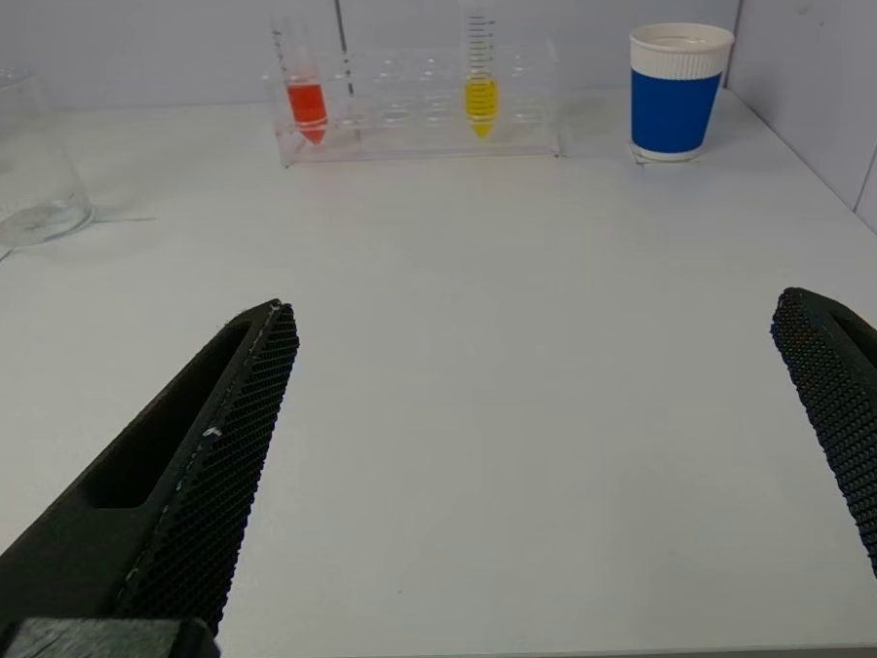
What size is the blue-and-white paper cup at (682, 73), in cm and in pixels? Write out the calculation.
Real size ≈ 10.6 cm
Opposite edges: (682, 23), (682, 159)
Size in the image = 159 - 23 = 136 px
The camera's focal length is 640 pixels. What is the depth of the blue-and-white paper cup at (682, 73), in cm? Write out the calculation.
Depth = focal length · real size / size in the image = 640 · 10.6 / 136 = 49.9 cm
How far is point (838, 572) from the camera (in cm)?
22.9
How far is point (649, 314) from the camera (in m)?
0.357
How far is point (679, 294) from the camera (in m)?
0.371
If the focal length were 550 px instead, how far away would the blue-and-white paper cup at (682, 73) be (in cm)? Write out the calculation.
Depth = focal length · real size / size in the image = 550 · 10.6 / 136 = 42.9 cm
